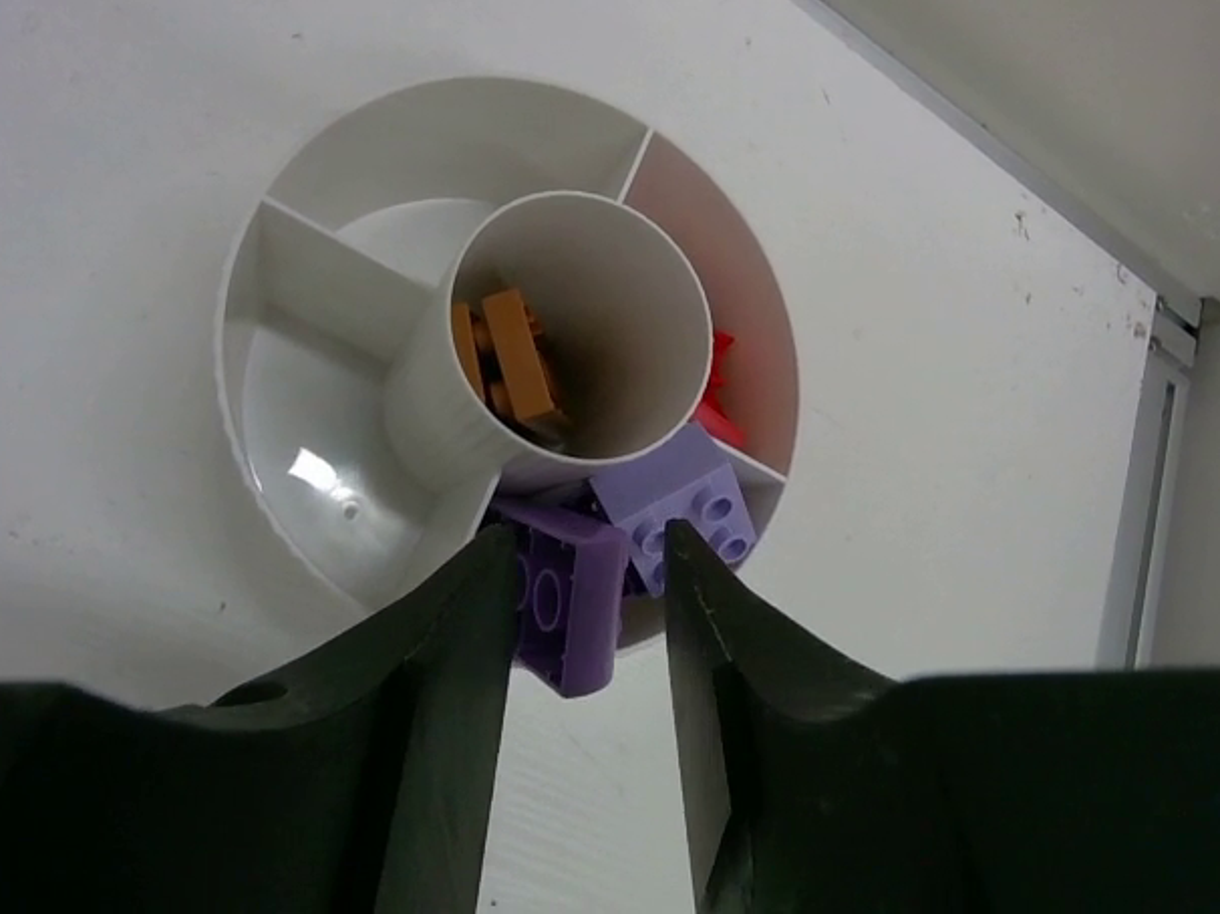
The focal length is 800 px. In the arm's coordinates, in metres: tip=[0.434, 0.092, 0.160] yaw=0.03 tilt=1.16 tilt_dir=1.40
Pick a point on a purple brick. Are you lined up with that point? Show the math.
Purple brick: pixel (570, 556)
Going straight down, the gripper lands at: (557, 549)
Error right in the picture ≈ 0.004 m
Error up in the picture ≈ -0.001 m
Picture right, in the arm's axes = (cos(yaw), sin(yaw)) = (cos(0.03), sin(0.03)) = (1.000, 0.030)
Picture up, in the arm's axes = (-sin(yaw), cos(yaw)) = (-0.030, 1.000)
Move = error right · picture right + error up · picture up = 0.004 · (1.000, 0.030) + (-0.001) · (-0.030, 1.000) = (0.004, -0.001) m
Target = tip + move = (0.434, 0.092) + (0.004, -0.001) = (0.438, 0.091) m
Distance to move = √(0.004² + (-0.001)²) = 0.004 m
Lined up (within 0.02 m)? 0.004 < 0.02, so yes
